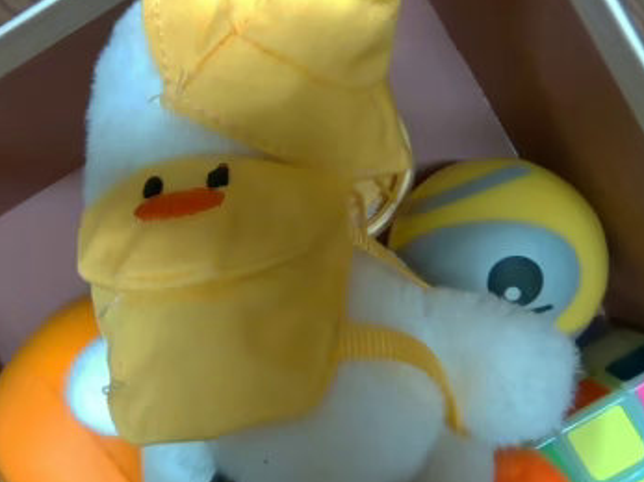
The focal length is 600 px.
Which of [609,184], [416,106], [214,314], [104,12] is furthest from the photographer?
[416,106]

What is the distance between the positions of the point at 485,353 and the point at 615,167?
66mm

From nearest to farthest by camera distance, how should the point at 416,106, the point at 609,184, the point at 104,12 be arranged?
1. the point at 104,12
2. the point at 609,184
3. the point at 416,106

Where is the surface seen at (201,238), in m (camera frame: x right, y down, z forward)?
(-0.017, 0.000, 0.083)

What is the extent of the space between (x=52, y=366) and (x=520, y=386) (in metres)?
0.113

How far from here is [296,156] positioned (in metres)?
0.092

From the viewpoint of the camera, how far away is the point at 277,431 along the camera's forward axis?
0.251 ft

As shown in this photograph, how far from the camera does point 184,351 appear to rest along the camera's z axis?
8.0cm

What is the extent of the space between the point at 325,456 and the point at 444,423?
0.019m

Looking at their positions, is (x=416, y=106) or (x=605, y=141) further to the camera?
(x=416, y=106)

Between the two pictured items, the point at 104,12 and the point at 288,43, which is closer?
the point at 288,43

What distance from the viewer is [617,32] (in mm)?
108

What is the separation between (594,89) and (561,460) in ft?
0.279

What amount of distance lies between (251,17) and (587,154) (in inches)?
3.56

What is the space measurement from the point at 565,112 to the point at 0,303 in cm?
18.7

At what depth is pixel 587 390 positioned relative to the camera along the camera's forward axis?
151mm

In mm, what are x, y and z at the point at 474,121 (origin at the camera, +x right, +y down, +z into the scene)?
(49, -39, 198)

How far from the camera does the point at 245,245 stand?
0.271 ft

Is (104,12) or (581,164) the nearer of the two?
(104,12)

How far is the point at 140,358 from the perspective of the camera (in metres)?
0.081

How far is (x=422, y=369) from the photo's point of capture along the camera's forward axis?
8.3 centimetres

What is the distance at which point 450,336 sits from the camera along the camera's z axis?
0.089 m

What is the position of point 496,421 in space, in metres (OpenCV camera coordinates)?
(0.025, 0.026, 0.087)
